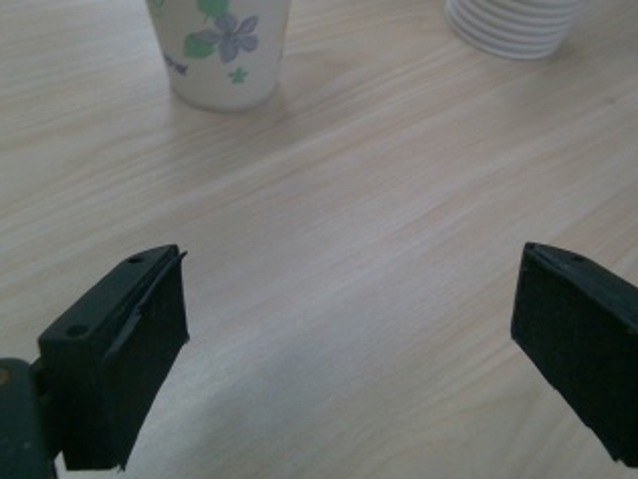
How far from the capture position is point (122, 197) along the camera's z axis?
0.171m

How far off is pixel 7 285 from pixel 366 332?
0.124 meters

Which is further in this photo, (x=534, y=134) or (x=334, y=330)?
(x=534, y=134)

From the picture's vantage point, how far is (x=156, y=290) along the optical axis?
0.259 ft

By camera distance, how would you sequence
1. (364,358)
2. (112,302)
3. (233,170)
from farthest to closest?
1. (233,170)
2. (364,358)
3. (112,302)

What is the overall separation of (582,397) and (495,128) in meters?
0.171

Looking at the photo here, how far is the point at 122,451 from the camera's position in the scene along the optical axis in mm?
67

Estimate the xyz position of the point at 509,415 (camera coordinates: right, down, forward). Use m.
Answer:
(0.062, 0.058, 0.144)

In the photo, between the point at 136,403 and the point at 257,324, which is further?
the point at 257,324

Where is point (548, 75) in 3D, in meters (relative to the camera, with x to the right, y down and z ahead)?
(0.130, -0.093, 0.251)

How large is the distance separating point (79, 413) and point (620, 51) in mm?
338

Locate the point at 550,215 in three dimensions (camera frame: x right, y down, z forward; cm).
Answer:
(10.1, -1.1, 19.4)

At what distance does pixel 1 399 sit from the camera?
5.7 cm

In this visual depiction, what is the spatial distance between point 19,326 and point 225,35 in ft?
0.413

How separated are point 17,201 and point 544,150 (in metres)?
0.234

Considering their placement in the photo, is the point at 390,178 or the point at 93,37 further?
the point at 93,37

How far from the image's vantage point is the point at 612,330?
0.228 feet

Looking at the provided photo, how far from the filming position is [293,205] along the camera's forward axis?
18.0 cm

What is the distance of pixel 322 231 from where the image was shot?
0.174 m

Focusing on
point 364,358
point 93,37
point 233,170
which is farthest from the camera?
point 93,37

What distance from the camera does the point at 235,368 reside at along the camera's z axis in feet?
0.463

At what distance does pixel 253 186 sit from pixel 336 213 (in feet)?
0.118

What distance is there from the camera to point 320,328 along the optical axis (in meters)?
0.152
